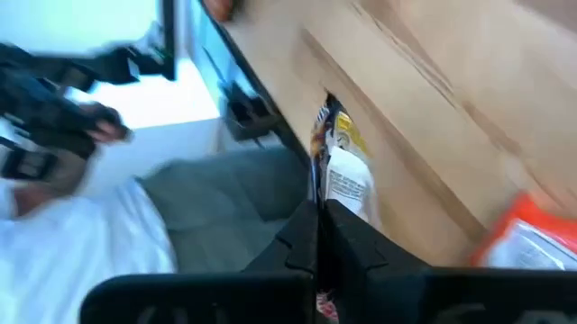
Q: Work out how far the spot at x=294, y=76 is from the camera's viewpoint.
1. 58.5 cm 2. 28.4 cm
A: 2. 28.4 cm
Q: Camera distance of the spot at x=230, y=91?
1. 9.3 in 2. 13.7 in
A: 2. 13.7 in
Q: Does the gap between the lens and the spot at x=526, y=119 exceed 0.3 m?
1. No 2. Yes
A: 1. No
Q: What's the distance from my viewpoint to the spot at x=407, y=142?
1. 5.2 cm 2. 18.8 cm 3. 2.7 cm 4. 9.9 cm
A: 2. 18.8 cm
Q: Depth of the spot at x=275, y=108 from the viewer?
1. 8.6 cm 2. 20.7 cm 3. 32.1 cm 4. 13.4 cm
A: 3. 32.1 cm
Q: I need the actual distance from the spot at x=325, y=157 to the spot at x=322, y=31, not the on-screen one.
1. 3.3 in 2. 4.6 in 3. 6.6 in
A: 3. 6.6 in
